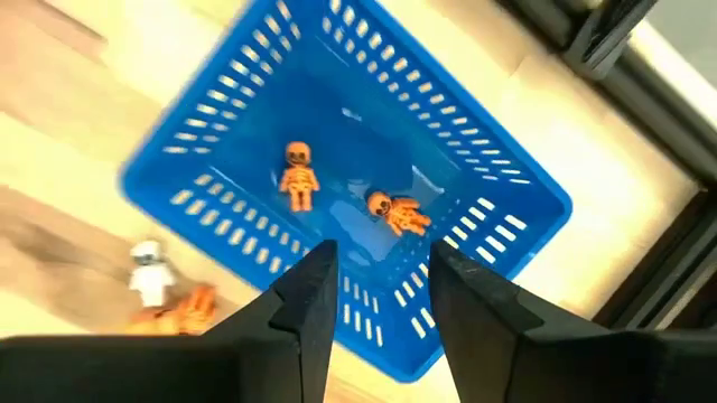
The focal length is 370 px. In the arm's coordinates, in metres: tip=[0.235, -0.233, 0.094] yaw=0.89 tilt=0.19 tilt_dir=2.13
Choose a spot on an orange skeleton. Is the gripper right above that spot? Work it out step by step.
Orange skeleton: at (397, 211)
Spot straight below the gripper: (364, 202)
Offset right in the picture ≈ 0.017 m
Offset up in the picture ≈ -0.004 m
Picture right, in the arm's axes = (cos(yaw), sin(yaw)) = (cos(0.89), sin(0.89)) = (0.629, 0.777)
Picture up, in the arm's axes = (-sin(yaw), cos(yaw)) = (-0.777, 0.629)
Move = offset right · picture right + offset up · picture up = 0.017 · (0.629, 0.777) + (-0.004) · (-0.777, 0.629) = (0.014, 0.011) m
New position = tip + move = (0.235, -0.233) + (0.014, 0.011) = (0.249, -0.222) m
Distance to move = √(0.014² + 0.011²) = 0.018 m
Lined up (within 0.02 m)? 0.018 < 0.02, so yes
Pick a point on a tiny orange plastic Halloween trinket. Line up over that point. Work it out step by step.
Tiny orange plastic Halloween trinket: at (299, 184)
Spot straight below the gripper: (364, 202)
Offset right in the picture ≈ -0.034 m
Offset up in the picture ≈ 0.012 m
Picture right, in the arm's axes = (cos(yaw), sin(yaw)) = (cos(0.89), sin(0.89)) = (0.629, 0.777)
Picture up, in the arm's axes = (-sin(yaw), cos(yaw)) = (-0.777, 0.629)
Move = offset right · picture right + offset up · picture up = -0.034 · (0.629, 0.777) + 0.012 · (-0.777, 0.629) = (-0.031, -0.019) m
New position = tip + move = (0.235, -0.233) + (-0.031, -0.019) = (0.204, -0.252) m
Distance to move = √((-0.031)² + (-0.019)²) = 0.036 m
Lined up to begin with (within 0.02 m)? 0.036 ≥ 0.02, so no
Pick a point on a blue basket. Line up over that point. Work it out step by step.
Blue basket: at (319, 77)
Spot straight below the gripper: (364, 202)
Offset right in the picture ≈ -0.024 m
Offset up in the picture ≈ 0.066 m
Picture right, in the arm's axes = (cos(yaw), sin(yaw)) = (cos(0.89), sin(0.89)) = (0.629, 0.777)
Picture up, in the arm's axes = (-sin(yaw), cos(yaw)) = (-0.777, 0.629)
Move = offset right · picture right + offset up · picture up = -0.024 · (0.629, 0.777) + 0.066 · (-0.777, 0.629) = (-0.066, 0.023) m
New position = tip + move = (0.235, -0.233) + (-0.066, 0.023) = (0.169, -0.210) m
Distance to move = √((-0.066)² + 0.023²) = 0.070 m
Lined up to begin with (within 0.02 m)? 0.070 ≥ 0.02, so no
